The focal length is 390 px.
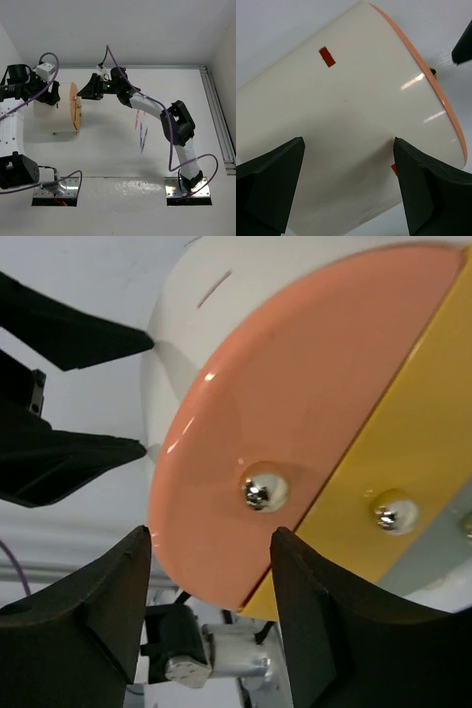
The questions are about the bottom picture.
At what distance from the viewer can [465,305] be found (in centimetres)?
15.5

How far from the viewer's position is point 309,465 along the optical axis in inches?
7.19

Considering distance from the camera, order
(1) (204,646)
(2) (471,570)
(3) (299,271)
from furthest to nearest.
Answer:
1. (1) (204,646)
2. (2) (471,570)
3. (3) (299,271)

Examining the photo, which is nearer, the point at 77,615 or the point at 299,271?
the point at 77,615

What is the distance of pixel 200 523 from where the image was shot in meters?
0.189

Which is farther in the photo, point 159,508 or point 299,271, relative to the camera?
point 159,508

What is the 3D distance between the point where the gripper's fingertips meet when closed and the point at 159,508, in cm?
4.3

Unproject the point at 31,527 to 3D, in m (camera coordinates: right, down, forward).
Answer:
(-0.443, 0.121, 0.814)

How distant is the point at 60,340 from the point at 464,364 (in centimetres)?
22.4

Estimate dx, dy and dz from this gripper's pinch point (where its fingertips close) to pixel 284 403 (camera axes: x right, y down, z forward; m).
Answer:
(0.029, -0.052, 0.015)

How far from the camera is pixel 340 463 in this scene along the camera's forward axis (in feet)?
0.609

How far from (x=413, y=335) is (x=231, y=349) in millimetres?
73

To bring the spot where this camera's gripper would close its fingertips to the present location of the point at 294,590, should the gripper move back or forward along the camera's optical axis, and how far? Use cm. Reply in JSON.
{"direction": "back", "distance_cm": 4.3}

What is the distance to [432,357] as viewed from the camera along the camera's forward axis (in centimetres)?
16.5

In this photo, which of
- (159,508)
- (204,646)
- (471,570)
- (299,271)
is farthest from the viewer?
(204,646)

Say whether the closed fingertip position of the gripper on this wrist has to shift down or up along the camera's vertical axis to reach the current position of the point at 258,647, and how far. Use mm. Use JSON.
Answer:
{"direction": "down", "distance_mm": 204}

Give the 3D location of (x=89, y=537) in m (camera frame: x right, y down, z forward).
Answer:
(-0.339, 0.151, 0.874)

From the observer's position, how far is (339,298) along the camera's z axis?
0.146 metres

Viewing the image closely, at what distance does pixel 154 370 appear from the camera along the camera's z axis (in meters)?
0.233

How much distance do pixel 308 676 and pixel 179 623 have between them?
397 millimetres

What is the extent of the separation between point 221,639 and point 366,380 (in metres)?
0.412

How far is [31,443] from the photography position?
0.194 m

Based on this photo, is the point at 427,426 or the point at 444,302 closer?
the point at 444,302

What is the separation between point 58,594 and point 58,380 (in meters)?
0.582

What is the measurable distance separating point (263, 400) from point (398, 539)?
0.124 m

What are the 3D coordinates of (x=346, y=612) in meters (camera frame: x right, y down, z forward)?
(0.019, 0.025, 0.068)

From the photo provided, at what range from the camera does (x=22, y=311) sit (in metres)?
0.218
